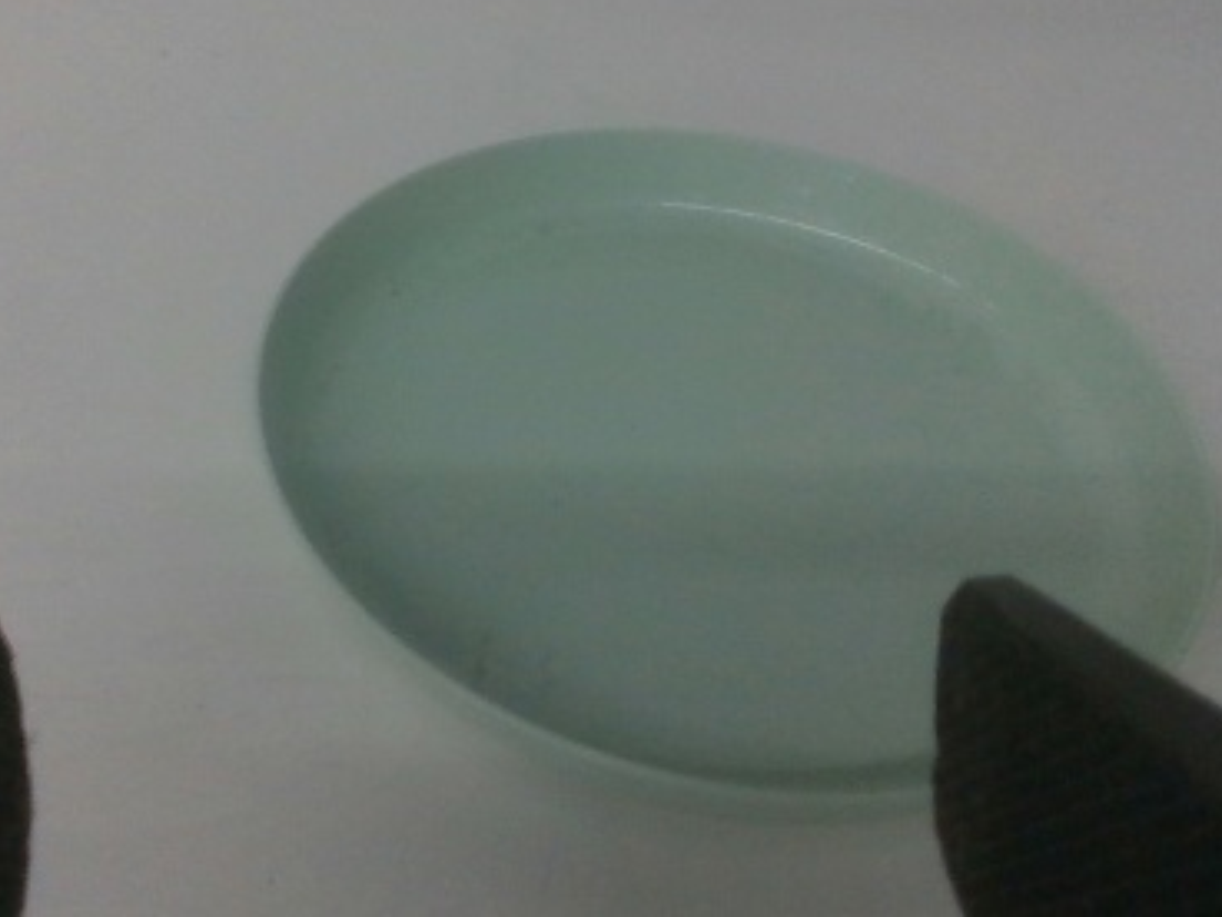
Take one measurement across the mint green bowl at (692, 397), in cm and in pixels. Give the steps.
Physical span ~ 18.1 cm
Edges: (268, 345), (1202, 594)
Span in pixels = sqrt((1202 - 268)**2 + (594 - 345)**2) = 967 px
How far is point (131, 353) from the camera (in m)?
0.319
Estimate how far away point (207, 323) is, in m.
0.329
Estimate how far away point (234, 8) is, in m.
0.441
